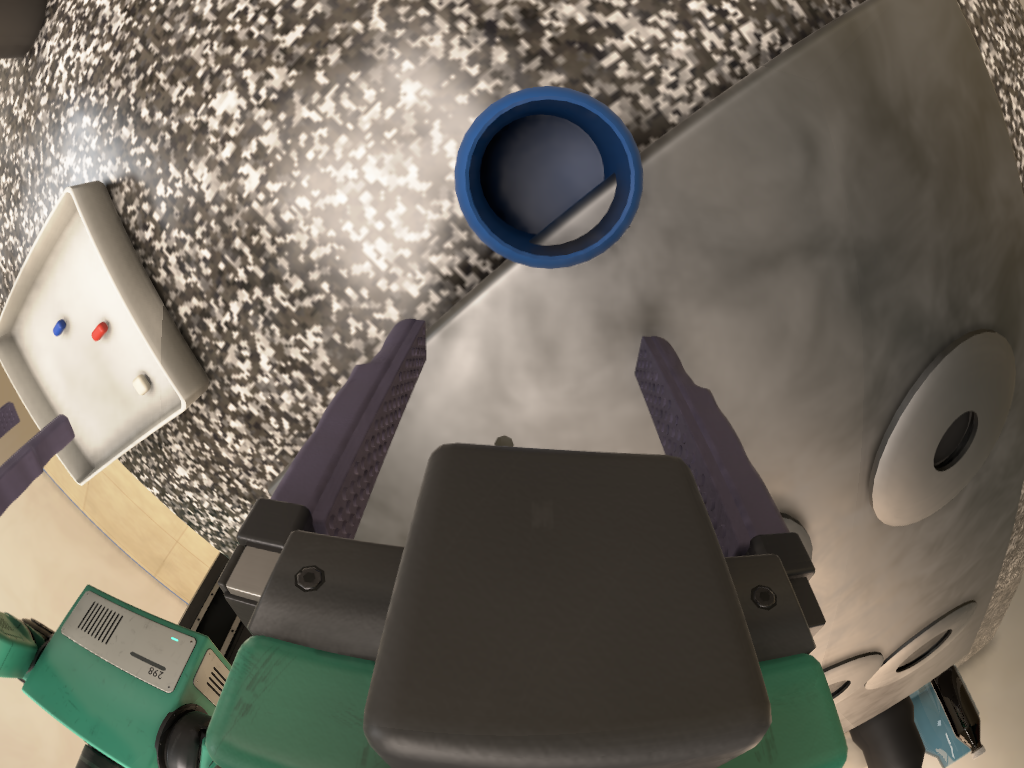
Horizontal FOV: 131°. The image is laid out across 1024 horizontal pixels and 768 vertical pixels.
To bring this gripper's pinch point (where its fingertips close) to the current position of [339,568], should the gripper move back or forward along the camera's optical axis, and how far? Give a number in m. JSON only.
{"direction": "back", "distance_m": 0.110}

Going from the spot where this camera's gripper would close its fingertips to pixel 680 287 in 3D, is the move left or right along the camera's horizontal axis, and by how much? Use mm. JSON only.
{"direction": "right", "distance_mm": 62}

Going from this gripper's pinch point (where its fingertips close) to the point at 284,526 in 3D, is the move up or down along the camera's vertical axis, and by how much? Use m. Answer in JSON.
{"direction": "down", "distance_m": 0.040}

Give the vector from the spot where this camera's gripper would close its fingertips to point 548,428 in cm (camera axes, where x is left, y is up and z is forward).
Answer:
(-0.9, -3.5, 4.0)

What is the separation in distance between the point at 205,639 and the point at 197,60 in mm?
573

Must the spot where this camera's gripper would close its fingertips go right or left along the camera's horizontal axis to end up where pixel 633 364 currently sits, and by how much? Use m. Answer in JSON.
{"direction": "right", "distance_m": 0.045}

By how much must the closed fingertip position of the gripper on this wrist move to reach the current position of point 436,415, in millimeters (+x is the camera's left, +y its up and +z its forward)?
(43, -29, 38)

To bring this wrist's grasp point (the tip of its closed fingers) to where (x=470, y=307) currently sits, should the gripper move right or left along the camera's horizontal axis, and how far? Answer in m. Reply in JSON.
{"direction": "left", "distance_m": 0.025}

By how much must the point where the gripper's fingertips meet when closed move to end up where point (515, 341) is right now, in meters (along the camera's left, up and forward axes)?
(0.006, 0.004, 0.020)

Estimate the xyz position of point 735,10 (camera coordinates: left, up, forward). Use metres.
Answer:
(-0.104, 0.175, 0.139)

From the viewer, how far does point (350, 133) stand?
0.175 meters

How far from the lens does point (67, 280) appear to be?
20.0cm

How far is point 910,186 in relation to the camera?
0.464 ft

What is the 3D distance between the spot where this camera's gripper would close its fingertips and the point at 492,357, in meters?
0.029

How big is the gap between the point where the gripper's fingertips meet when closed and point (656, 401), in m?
0.052

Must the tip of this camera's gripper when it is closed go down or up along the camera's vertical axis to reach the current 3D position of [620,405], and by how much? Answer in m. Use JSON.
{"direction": "down", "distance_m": 0.024}

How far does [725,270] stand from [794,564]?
0.441 ft

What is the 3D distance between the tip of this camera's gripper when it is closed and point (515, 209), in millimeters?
67

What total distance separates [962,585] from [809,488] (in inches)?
17.45

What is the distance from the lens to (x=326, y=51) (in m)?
0.155
